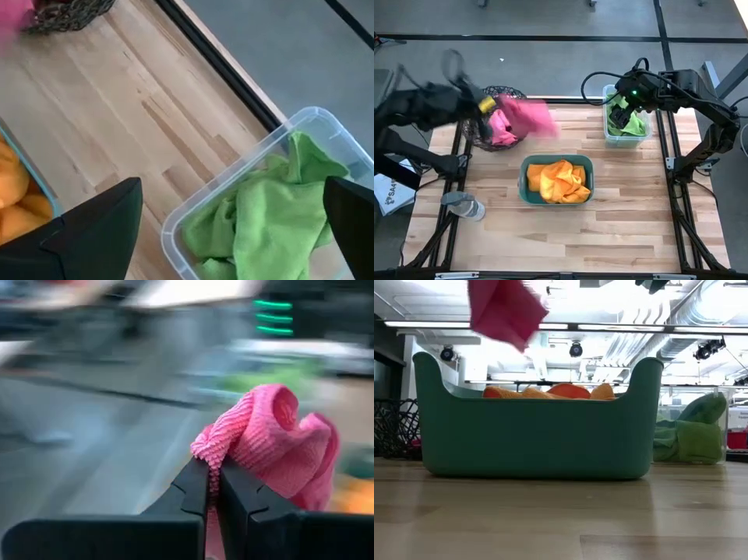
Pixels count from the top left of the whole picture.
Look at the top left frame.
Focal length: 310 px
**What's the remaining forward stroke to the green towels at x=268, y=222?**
234 millimeters along the approach axis.

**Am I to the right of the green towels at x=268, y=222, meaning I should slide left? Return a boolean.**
False

